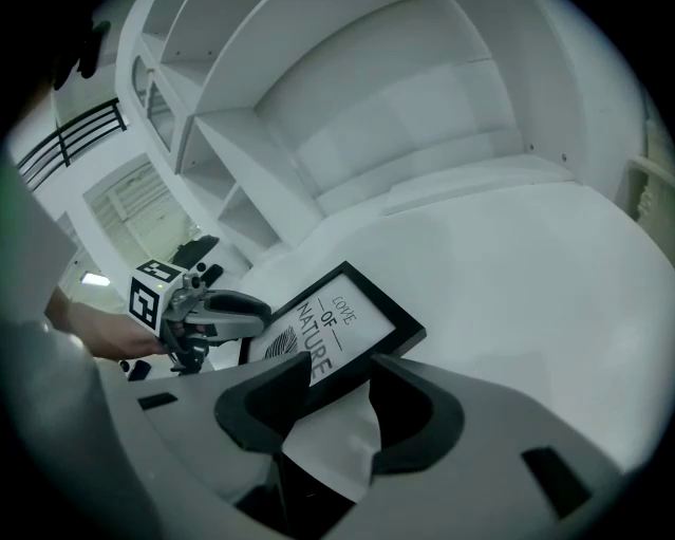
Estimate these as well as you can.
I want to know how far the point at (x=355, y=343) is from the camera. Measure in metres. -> 0.132 m
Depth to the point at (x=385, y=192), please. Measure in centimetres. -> 46.9 cm
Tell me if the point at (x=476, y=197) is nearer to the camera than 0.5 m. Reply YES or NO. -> YES
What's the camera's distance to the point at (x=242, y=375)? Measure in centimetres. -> 6.3 cm
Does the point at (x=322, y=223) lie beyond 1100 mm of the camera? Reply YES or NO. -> NO
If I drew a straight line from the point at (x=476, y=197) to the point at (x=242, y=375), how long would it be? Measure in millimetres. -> 366 mm
